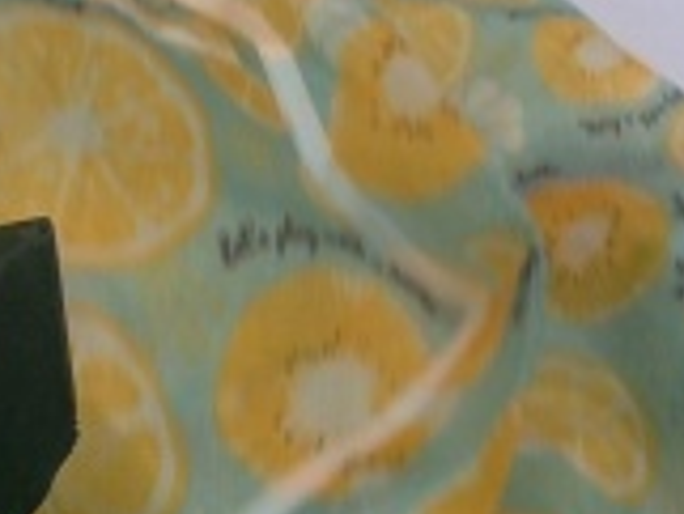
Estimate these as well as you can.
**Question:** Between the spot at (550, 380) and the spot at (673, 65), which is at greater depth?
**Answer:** spot at (673, 65)

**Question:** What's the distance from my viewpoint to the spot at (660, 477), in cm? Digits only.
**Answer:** 23.8

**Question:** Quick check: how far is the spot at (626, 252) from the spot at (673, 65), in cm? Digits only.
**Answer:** 11.6

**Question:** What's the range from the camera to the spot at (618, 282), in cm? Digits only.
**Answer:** 25.4

